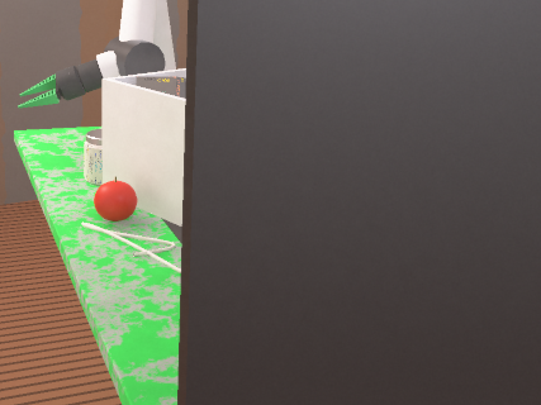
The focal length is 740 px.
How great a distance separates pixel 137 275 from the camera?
108.2 cm

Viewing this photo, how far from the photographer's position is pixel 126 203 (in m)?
1.241

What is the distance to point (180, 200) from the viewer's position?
1.249 metres

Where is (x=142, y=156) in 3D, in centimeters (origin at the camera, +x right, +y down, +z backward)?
(-22.7, -8.2, -129.2)

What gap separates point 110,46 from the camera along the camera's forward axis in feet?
5.065

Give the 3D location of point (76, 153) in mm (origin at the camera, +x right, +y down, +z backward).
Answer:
(-435, -109, -1629)

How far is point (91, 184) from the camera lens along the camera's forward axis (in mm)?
1440

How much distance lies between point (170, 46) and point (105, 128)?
40.8cm

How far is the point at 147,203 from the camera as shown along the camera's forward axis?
51.61 inches

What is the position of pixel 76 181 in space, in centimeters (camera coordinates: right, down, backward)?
(-38.7, -4.2, -145.3)

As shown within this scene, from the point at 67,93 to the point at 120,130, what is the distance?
0.273 m

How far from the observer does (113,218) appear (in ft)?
4.092

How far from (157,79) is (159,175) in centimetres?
17.6

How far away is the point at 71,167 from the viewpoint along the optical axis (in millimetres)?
1534

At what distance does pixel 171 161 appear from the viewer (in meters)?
1.242
